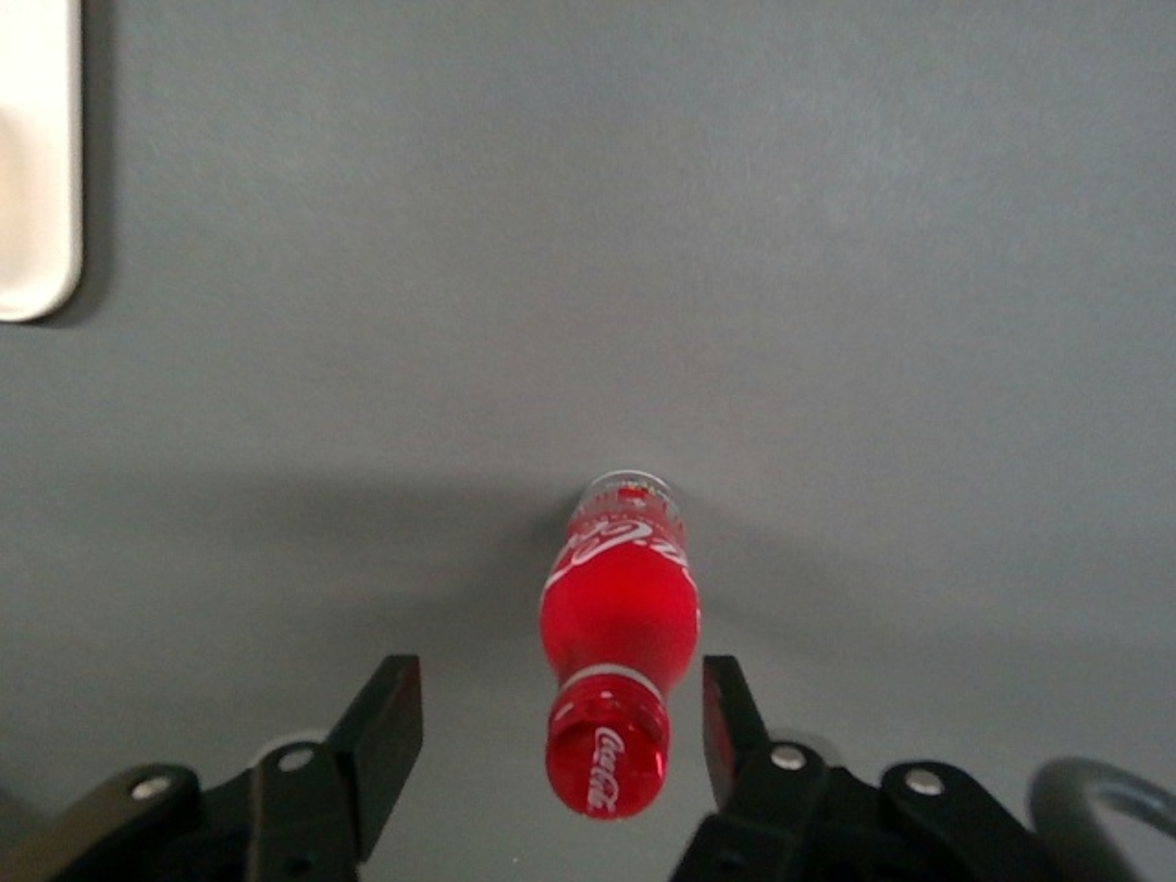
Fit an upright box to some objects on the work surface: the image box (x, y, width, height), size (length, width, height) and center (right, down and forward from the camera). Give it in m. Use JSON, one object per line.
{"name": "red Coca-Cola bottle", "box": [540, 470, 160, 350], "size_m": [0.041, 0.037, 0.192], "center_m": [0.012, 0.041, 0.233]}

